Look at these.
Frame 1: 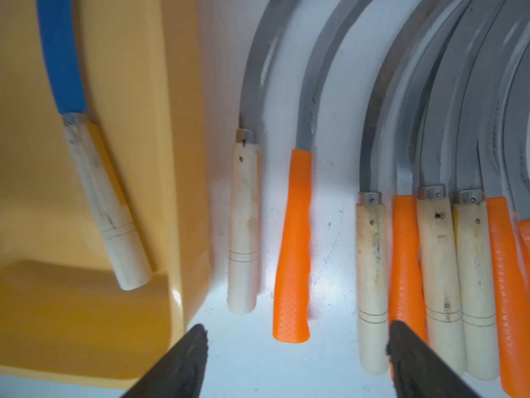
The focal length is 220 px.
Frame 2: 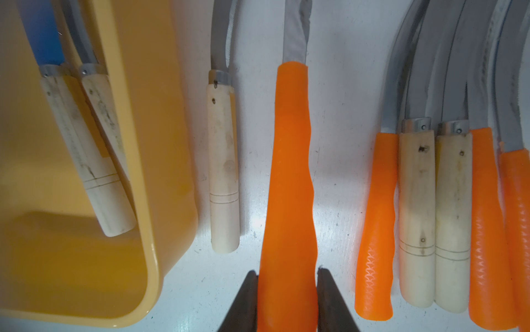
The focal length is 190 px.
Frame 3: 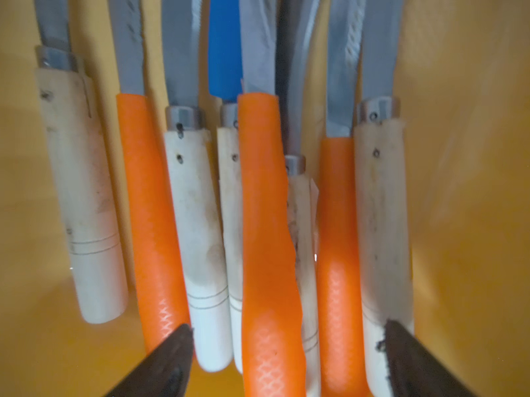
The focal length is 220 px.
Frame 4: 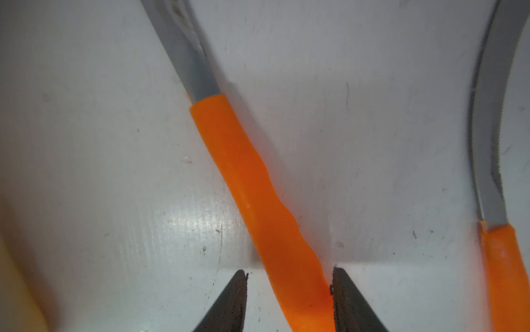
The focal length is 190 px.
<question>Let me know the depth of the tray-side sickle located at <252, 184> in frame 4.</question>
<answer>I'd estimate 0.08 meters.</answer>
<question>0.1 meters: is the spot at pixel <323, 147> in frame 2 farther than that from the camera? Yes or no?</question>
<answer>yes</answer>
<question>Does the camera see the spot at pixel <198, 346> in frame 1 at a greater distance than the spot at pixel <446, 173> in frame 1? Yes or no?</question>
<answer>no</answer>
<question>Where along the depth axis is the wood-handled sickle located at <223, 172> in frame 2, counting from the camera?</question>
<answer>Estimated at 0.14 meters.</answer>
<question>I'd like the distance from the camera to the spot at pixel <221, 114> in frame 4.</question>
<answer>Its depth is about 0.08 meters.</answer>
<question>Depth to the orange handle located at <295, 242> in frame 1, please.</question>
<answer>0.17 meters, roughly.</answer>
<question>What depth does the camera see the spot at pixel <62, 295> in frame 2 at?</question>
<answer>That's 0.14 meters.</answer>
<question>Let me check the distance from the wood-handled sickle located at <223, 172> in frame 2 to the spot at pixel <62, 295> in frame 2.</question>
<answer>roughly 0.16 meters</answer>
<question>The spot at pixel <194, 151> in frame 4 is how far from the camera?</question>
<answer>Maybe 0.08 meters.</answer>
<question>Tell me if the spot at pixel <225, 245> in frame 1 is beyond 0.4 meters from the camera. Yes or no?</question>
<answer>no</answer>
